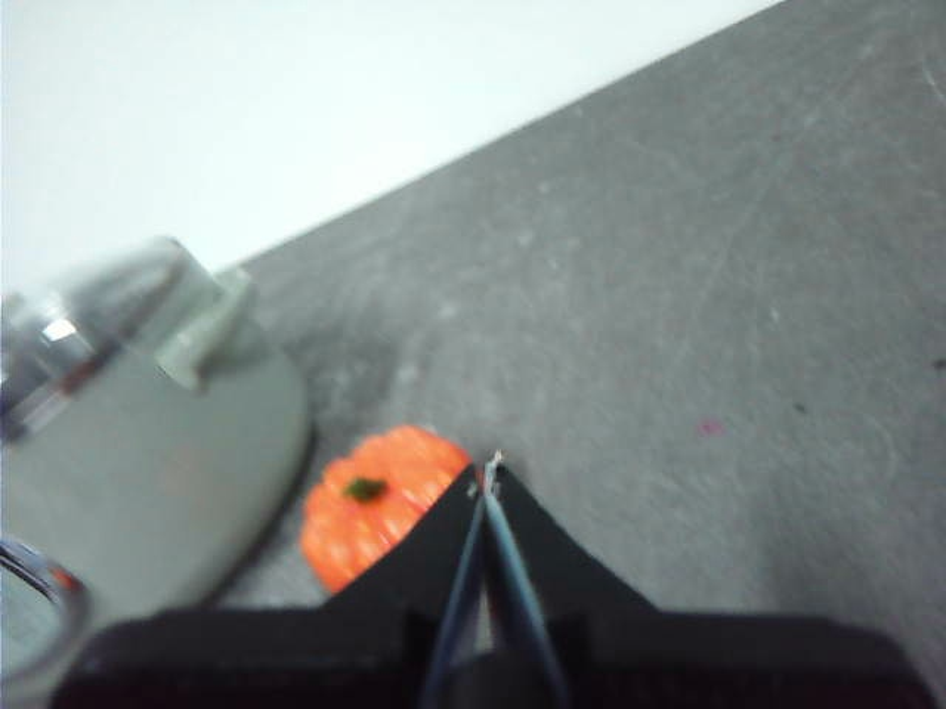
Next target the pumpkin at <376, 502>: what gripper-frame move gets the fingertips there? -> left 4.5 cm, down 8.6 cm and forward 11.9 cm
